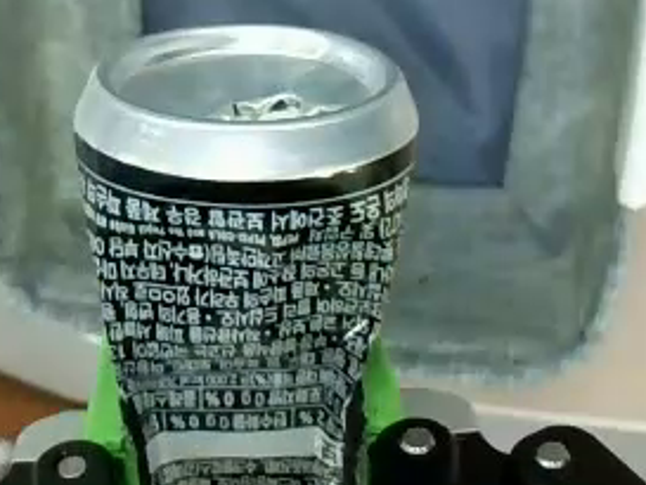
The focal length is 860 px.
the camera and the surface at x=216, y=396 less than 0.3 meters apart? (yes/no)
yes
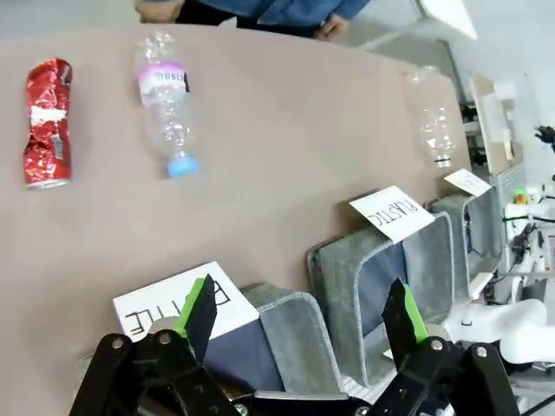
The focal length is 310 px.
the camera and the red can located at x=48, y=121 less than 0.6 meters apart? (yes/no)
yes
